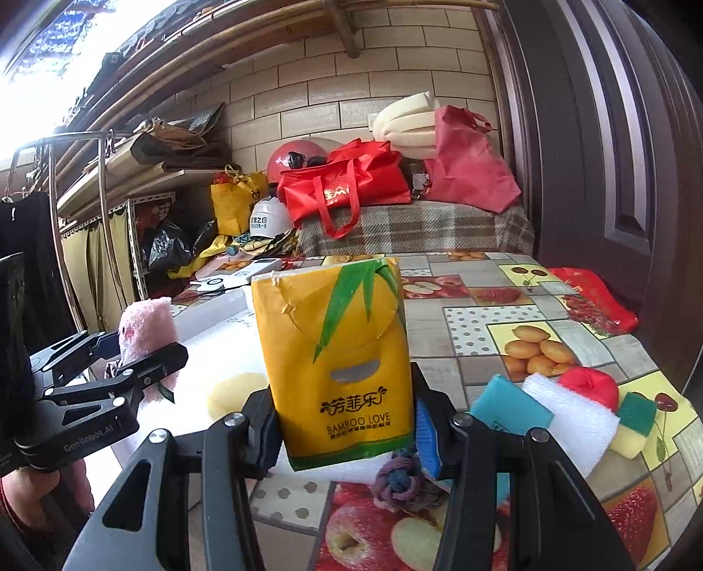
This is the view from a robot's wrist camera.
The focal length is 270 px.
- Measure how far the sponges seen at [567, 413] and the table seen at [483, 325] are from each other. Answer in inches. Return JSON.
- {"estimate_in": 8.5}
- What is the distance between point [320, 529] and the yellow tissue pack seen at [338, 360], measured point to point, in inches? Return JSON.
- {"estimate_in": 5.1}
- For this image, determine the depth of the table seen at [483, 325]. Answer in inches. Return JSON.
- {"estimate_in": 13.2}
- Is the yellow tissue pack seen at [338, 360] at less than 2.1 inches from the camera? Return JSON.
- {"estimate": false}
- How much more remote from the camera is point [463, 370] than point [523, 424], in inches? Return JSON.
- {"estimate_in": 5.7}
